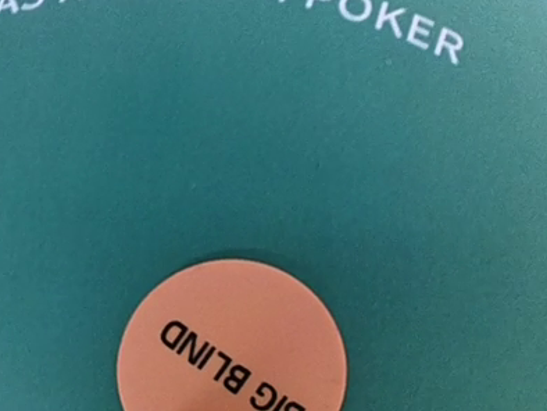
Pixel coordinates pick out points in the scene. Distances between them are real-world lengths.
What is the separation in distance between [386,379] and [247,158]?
60 mm

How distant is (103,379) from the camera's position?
9.6 centimetres

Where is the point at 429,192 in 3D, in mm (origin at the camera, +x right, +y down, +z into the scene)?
(38, -3, 114)

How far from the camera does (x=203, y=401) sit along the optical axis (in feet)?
0.301

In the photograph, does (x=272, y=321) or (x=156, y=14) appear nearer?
(x=272, y=321)

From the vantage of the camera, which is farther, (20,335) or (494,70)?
(494,70)

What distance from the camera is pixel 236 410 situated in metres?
0.092

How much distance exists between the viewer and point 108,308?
0.329ft

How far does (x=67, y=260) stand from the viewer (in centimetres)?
10.2

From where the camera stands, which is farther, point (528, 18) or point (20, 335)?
point (528, 18)

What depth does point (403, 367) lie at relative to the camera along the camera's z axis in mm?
102

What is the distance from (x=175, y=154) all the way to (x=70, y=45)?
4.6cm

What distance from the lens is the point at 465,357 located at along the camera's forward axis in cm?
10.3

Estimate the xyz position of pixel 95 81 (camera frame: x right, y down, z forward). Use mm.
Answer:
(-46, -33, 115)

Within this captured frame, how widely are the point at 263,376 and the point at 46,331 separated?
0.164 ft

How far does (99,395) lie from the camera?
9.5 cm

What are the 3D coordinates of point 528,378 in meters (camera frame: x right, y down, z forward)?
(0.065, 0.042, 0.103)

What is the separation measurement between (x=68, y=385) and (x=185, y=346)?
0.098 feet

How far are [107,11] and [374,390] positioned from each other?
0.120m

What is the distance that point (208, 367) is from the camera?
9.3 cm

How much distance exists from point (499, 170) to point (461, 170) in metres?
0.012
